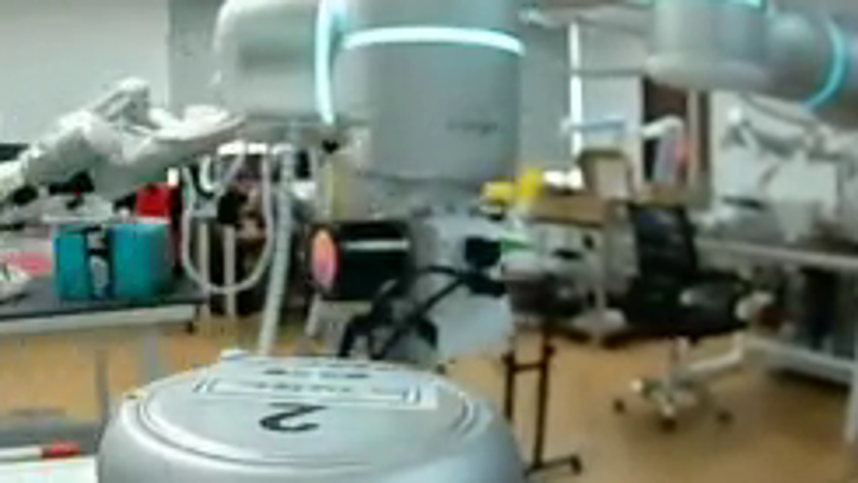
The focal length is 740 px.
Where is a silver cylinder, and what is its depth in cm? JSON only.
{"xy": [432, 50], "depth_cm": 36.4}
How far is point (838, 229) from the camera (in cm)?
280.7
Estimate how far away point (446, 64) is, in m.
0.364
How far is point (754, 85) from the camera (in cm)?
66.4
